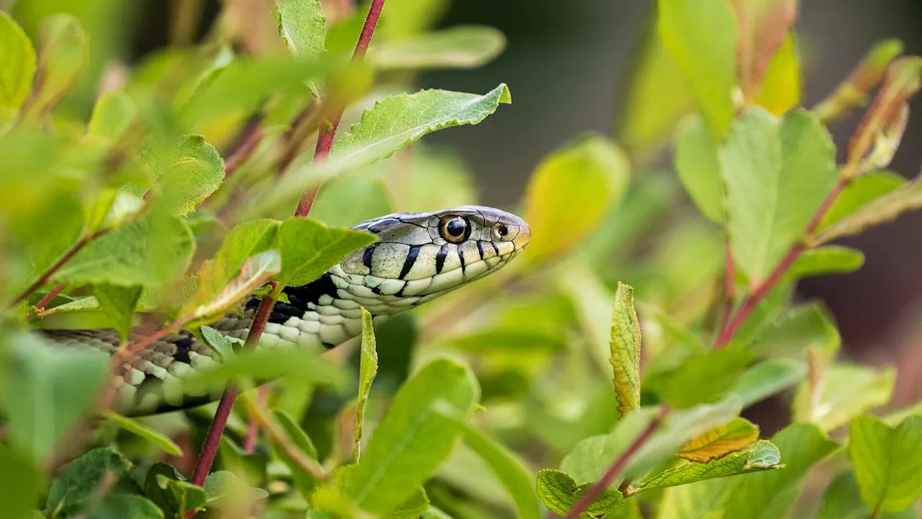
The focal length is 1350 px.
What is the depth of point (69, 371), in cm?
17.0
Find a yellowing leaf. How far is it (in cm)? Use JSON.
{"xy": [625, 350], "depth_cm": 20.8}
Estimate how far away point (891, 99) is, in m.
0.254
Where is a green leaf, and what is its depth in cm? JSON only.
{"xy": [413, 120], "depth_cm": 21.1}
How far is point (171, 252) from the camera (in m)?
0.189
